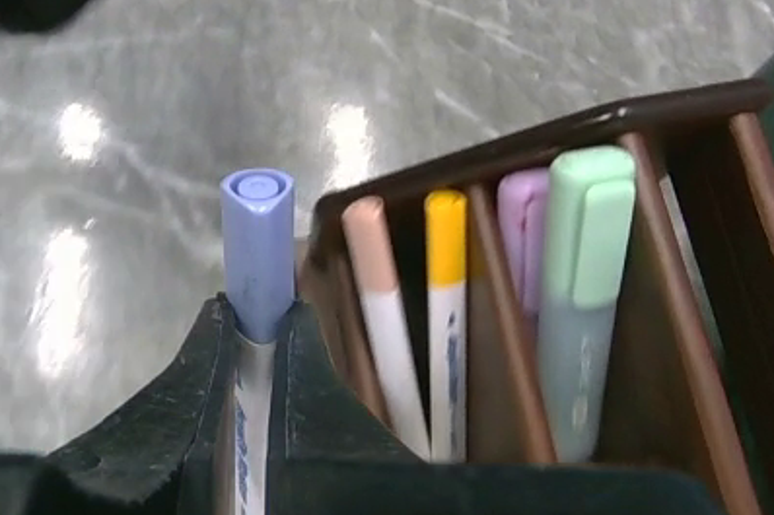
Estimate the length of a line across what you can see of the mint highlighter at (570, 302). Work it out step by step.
True size ≈ 2.1 cm
Opposite edges: (542, 301), (615, 306)
Apparent size = √((615 − 542)² + (306 − 301)²) = 73 px
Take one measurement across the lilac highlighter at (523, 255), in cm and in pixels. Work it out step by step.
True size ≈ 4.4 cm
Opposite edges: (523, 171), (523, 309)
Apparent size = 309 − 171 = 138 px
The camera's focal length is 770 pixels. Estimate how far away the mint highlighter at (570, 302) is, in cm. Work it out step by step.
Depth = focal length × true size / apparent size = 770 × 2.1 / 73 = 22.2 cm
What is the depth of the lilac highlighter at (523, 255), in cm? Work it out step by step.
Depth = focal length × true size / apparent size = 770 × 4.4 / 138 = 24.6 cm
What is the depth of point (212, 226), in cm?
34.9
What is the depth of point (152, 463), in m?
0.075
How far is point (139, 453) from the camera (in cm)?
7.8
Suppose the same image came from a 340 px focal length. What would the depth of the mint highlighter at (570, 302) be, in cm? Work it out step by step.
Depth = focal length × true size / apparent size = 340 × 2.1 / 73 = 9.8 cm
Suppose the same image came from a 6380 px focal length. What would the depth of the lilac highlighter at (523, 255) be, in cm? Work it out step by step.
Depth = focal length × true size / apparent size = 6380 × 4.4 / 138 = 203.4 cm
